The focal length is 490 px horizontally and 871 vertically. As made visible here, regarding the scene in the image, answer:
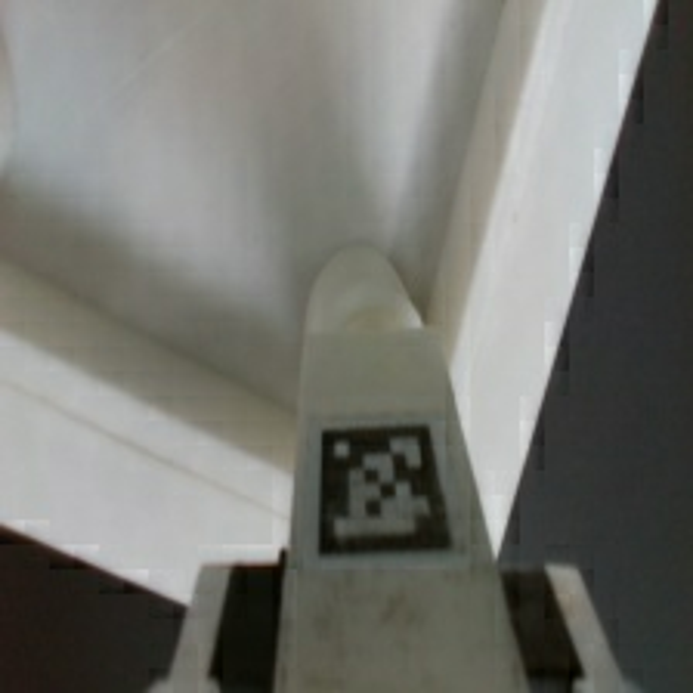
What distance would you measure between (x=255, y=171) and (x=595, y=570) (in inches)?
5.68

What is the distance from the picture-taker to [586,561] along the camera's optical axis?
178 mm

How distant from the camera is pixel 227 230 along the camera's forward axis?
140 mm

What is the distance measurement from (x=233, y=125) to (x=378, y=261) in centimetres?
4.6

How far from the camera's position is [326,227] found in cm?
14.4

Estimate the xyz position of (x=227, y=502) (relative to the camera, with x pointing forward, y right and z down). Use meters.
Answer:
(0.125, -0.032, 0.023)

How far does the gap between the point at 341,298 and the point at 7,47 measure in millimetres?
93

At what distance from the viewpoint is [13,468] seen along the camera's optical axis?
0.384 ft

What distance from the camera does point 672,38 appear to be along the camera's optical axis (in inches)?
5.92

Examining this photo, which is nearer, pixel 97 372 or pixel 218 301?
pixel 97 372

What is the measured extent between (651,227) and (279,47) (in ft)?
0.402

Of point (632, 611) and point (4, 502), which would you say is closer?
point (4, 502)

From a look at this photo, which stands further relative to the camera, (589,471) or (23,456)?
(589,471)

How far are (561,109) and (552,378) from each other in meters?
0.060

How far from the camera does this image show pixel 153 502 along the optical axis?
4.83 inches

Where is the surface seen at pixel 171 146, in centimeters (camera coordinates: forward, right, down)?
(13.4, -4.9, -3.0)

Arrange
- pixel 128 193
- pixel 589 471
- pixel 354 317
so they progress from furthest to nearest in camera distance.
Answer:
pixel 589 471, pixel 128 193, pixel 354 317

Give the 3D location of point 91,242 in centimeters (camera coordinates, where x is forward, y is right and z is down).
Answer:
(13.5, -7.2, -1.5)

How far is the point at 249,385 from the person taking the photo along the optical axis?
0.484ft

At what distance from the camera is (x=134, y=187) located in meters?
0.134

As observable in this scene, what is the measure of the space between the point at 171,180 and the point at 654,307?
155mm

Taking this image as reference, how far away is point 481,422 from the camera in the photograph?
132 mm

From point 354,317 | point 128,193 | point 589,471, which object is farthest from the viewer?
point 589,471
